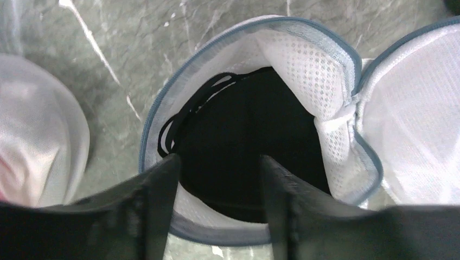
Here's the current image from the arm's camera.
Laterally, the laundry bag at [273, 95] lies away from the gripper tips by 38 mm to the right.
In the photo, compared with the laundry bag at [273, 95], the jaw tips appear lower.
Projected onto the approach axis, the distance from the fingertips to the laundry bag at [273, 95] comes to 50 mm.
